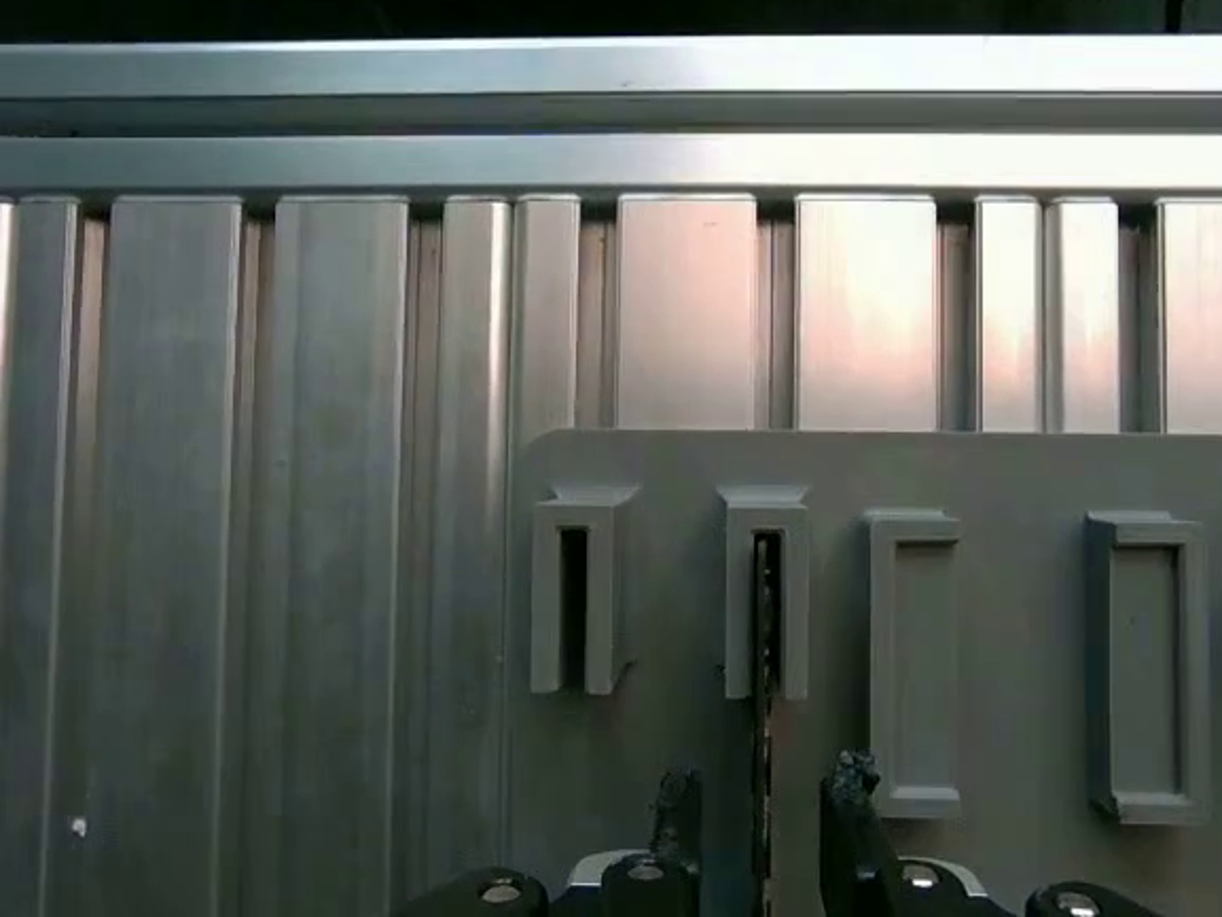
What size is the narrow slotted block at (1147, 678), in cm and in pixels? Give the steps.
Physical size ~ 6.0 cm
Edges: (1147, 513), (1147, 822)
Size in the image = 822 - 513 = 309 px
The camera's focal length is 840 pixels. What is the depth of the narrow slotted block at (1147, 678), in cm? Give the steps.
Depth = focal length * physical size / size in the image = 840 * 6.0 / 309 = 16.3 cm
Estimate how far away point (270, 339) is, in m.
0.19
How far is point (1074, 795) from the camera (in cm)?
17.4
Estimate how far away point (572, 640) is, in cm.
16.1
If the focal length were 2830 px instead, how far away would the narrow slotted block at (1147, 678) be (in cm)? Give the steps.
Depth = focal length * physical size / size in the image = 2830 * 6.0 / 309 = 55.0 cm
